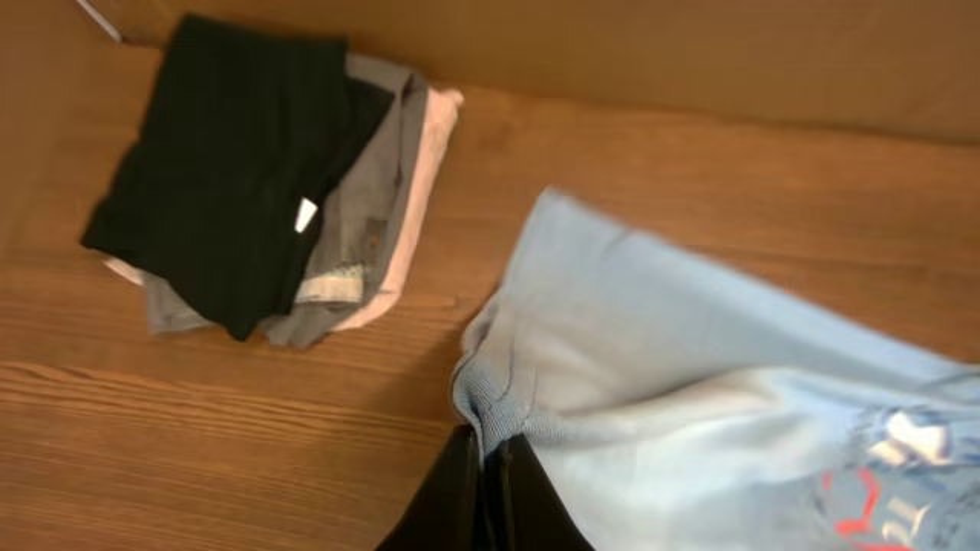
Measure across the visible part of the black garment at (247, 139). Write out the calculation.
Real span ~ 23.1 cm
Edge pixels: (174, 288), (297, 39)
Span in pixels = sqrt((297 - 174)**2 + (288 - 39)**2) = 278 px
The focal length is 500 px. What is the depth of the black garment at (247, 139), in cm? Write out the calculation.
Depth = focal length * real span / span in pixels = 500 * 23.1 / 278 = 41.5 cm
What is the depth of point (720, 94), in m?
0.54
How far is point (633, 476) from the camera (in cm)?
44.0
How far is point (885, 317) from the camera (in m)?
0.51
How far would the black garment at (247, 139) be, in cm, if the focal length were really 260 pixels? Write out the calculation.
Depth = focal length * real span / span in pixels = 260 * 23.1 / 278 = 21.6 cm
